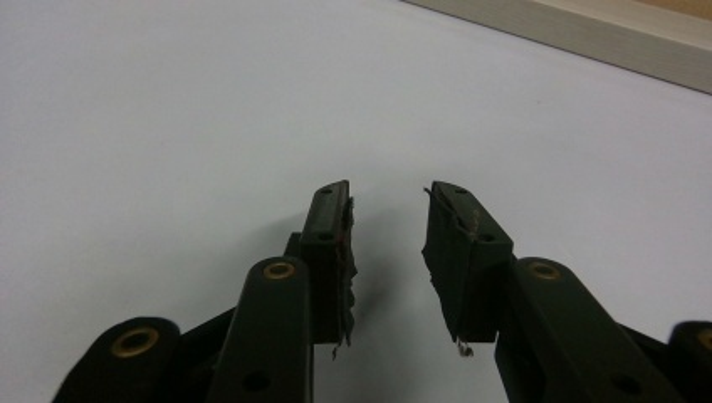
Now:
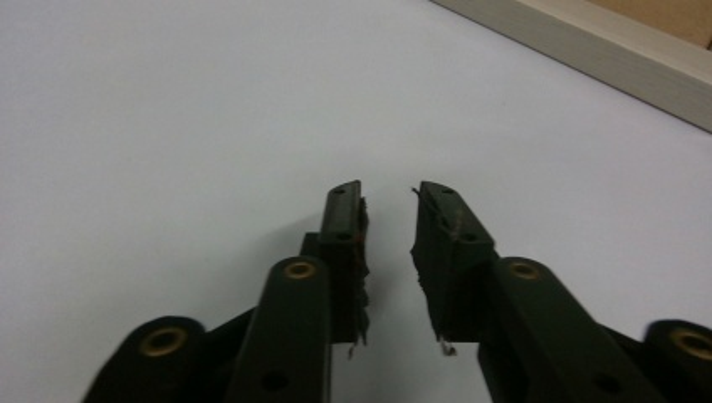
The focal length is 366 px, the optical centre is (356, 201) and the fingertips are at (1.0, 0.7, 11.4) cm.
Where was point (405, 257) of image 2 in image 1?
[415, 257]
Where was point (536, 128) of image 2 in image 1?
[561, 129]
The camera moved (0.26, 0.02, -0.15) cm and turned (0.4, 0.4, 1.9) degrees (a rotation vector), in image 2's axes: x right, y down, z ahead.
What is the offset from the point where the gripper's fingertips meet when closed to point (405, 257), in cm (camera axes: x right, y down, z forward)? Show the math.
In image 1: (415, 257)
Lens distortion: small
Without the rotation = (415, 257) rotated by (-0.4, -0.4, -1.9) degrees = (414, 258)
Shift in x = 414 − 405 = 9 px, too small to triangulate
Depth ≈ 13.1 cm
Right of the camera = (x − centre x) × depth / focal length = (405 − 356) × 13.1 / 366 = 1.8 cm
Down from the camera = (y − centre y) × depth / focal length = (257 − 201) × 13.1 / 366 = 2.0 cm
From the fingertips = (right, down, depth) − fingertips = (1.8, 2.0, 13.1) − (1.0, 0.7, 11.4) = (0.8, 1.3, 1.7) cm
Is that point where the fingertips would close? maybe
